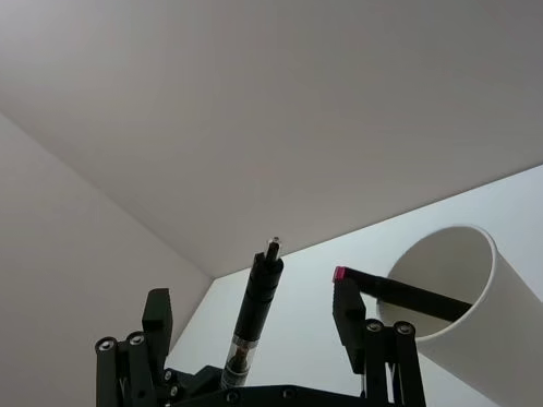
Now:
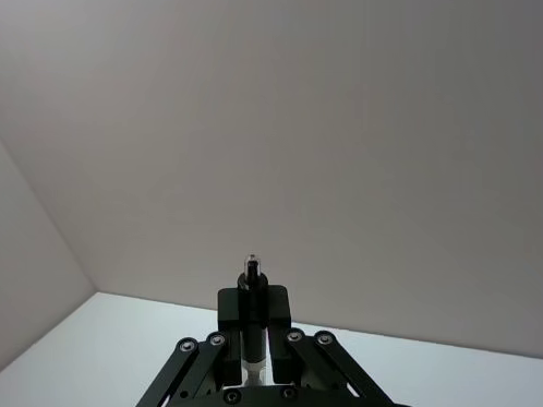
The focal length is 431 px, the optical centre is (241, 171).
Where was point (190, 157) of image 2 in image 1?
[234, 101]
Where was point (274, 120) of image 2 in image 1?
[288, 20]
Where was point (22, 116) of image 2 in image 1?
[87, 144]
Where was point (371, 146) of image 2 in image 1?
out of view
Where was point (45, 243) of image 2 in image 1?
[151, 251]
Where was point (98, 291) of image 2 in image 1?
[215, 279]
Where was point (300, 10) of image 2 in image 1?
out of view
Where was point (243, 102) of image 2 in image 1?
[254, 18]
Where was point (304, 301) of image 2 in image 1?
[395, 190]
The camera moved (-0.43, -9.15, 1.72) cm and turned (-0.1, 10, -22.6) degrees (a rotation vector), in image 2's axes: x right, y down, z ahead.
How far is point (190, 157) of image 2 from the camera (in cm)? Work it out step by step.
Match in image 1: (234, 101)
Lens distortion: small
Corrected for the turn = (234, 101) rotated by (0.1, -10, 22.6) degrees = (188, 87)
Disparity in y = 87 - 157 = -70 px
Pixels from centre = 87 - 171 = -84 px
Depth = (focal length * move down - pixels from centre * move ahead) / disparity = (431 * (-9.15) - (-84) * 1.72) / (-70) = (-3943.65 - (-144.48)) / (-70) = -3799.17 / (-70) = 54.3 cm
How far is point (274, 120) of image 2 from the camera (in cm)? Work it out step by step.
Match in image 1: (288, 20)
Lens distortion: small
Corrected for the turn = (288, 20) rotated by (0.1, -10, 22.6) degrees = (268, 36)
Disparity in y = 36 - 120 = -84 px
Pixels from centre = 36 - 171 = -135 px
Depth = (focal length * move down - pixels from centre * move ahead) / disparity = (431 * (-9.15) - (-135) * 1.72) / (-84) = (-3943.65 - (-232.2)) / (-84) = -3711.45 / (-84) = 44.2 cm
